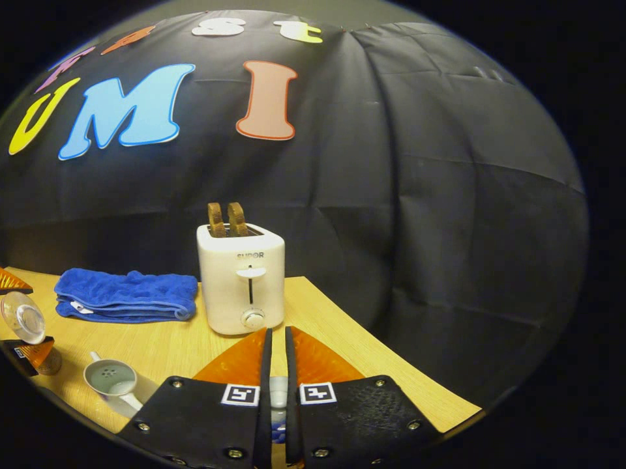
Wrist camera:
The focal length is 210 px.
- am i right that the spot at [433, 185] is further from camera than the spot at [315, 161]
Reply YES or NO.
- NO
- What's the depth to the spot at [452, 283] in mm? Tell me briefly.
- About 373 millimetres.
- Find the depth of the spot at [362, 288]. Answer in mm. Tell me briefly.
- Looks like 543 millimetres.
